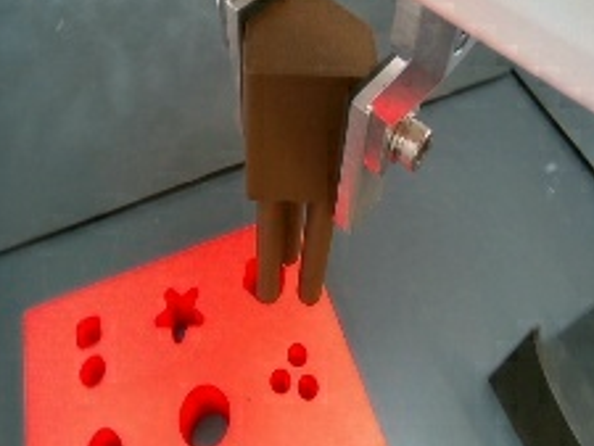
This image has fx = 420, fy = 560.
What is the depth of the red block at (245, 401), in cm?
29.8
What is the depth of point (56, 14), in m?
0.38
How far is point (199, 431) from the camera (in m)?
0.33
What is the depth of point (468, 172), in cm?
46.6
